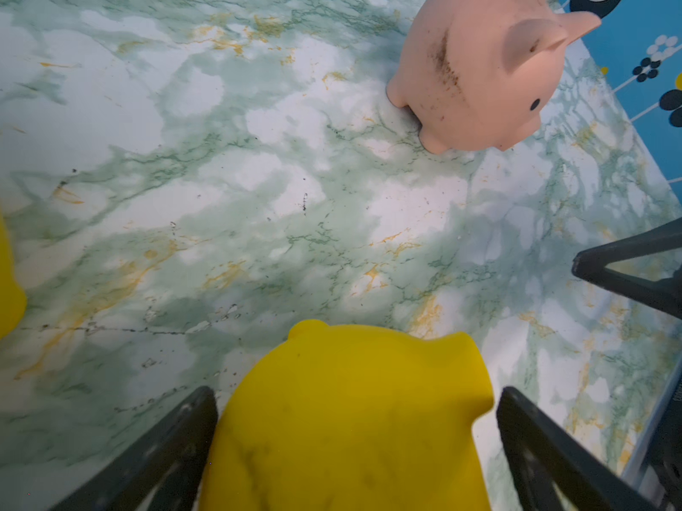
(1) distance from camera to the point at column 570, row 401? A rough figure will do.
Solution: 23 centimeters.
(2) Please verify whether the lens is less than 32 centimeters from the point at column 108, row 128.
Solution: Yes.
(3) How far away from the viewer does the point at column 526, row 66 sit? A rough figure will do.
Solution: 16 centimeters.
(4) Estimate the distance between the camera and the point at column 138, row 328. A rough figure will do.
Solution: 14 centimeters.
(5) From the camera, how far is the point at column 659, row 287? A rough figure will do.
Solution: 16 centimeters.
